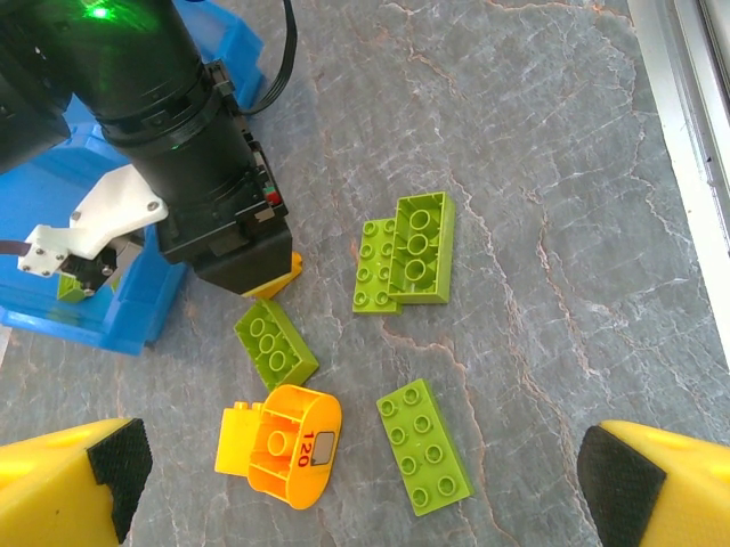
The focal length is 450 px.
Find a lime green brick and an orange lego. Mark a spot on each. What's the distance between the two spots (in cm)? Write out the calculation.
Lime green brick: at (437, 481), depth ≈ 22.8 cm
Orange lego: at (277, 443), depth ≈ 25.5 cm
Offset across the image ≈ 8.7 cm
Depth offset = 25.5 - 22.8 = 2.7 cm
Total distance = sqrt(offset across the image^2 + depth offset^2) = sqrt(8.7^2 + 2.7^2) = 9.1 cm
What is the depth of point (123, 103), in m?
0.18
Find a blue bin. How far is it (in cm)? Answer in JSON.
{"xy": [41, 193], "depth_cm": 48.3}
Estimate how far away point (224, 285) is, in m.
0.27
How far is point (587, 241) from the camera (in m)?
0.24
